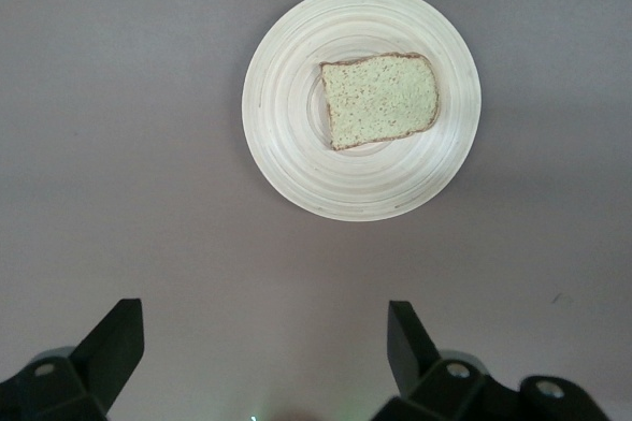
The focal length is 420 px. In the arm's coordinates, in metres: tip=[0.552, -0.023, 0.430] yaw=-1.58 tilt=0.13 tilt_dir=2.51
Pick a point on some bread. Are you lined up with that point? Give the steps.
Bread: pixel (382, 98)
Where the gripper would land: (306, 154)
Error right in the picture ≈ 0.099 m
Error up in the picture ≈ 0.076 m
Picture right, in the arm's axes = (cos(yaw), sin(yaw)) = (cos(-1.58), sin(-1.58)) = (-0.009, -1.000)
Picture up, in the arm's axes = (-sin(yaw), cos(yaw)) = (1.000, -0.009)
Move = error right × picture right + error up × picture up = 0.099 × (-0.009, -1.000) + 0.076 × (1.000, -0.009) = (0.075, -0.100) m
Goal = tip + move = (0.552, -0.023) + (0.075, -0.100) = (0.627, -0.123) m
Length of the move = √(0.075² + (-0.100)²) = 0.125 m
Lined up (within 0.02 m)? 0.125 ≥ 0.02, so no
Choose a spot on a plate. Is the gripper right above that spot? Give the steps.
Plate: pixel (372, 182)
Where the gripper would land: (306, 154)
Error right in the picture ≈ 0.090 m
Error up in the picture ≈ -0.037 m
Picture right, in the arm's axes = (cos(yaw), sin(yaw)) = (cos(-1.58), sin(-1.58)) = (-0.009, -1.000)
Picture up, in the arm's axes = (-sin(yaw), cos(yaw)) = (1.000, -0.009)
Move = error right × picture right + error up × picture up = 0.090 × (-0.009, -1.000) + (-0.037) × (1.000, -0.009) = (-0.038, -0.090) m
Goal = tip + move = (0.552, -0.023) + (-0.038, -0.090) = (0.514, -0.113) m
Length of the move = √((-0.038)² + (-0.090)²) = 0.098 m
Lined up (within 0.02 m)? 0.098 ≥ 0.02, so no
